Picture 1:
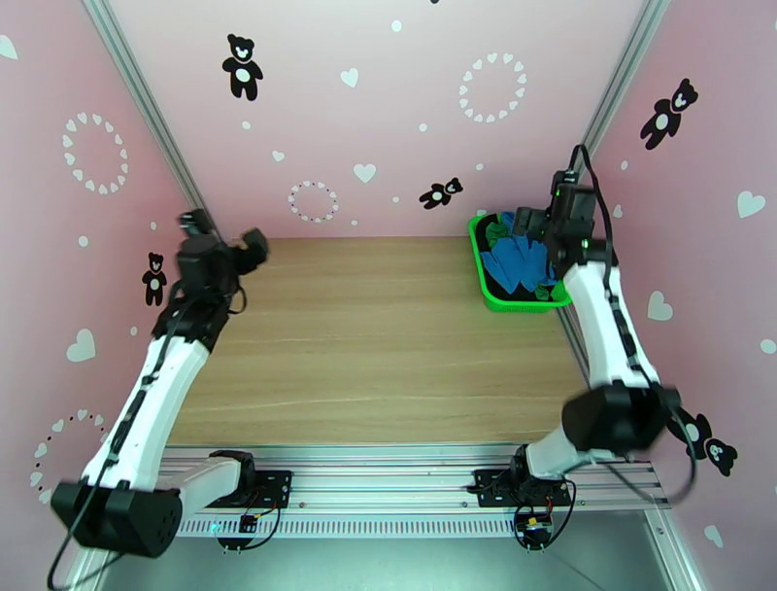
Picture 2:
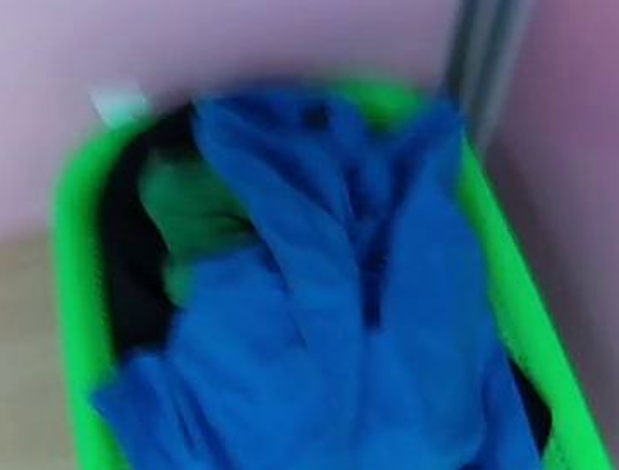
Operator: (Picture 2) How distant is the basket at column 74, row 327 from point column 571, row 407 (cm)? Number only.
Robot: 27.1
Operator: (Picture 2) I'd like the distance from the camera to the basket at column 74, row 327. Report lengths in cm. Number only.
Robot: 38.1
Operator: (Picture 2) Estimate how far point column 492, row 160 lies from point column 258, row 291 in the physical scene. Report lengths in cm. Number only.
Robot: 25.4
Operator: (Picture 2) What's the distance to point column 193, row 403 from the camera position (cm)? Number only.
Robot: 36.0
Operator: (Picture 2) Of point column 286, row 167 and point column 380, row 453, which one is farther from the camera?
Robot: point column 286, row 167
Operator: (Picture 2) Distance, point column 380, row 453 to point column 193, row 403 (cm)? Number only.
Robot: 9.7
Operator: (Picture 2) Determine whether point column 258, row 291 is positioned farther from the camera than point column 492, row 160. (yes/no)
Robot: no
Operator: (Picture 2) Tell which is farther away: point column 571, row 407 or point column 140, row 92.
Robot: point column 140, row 92
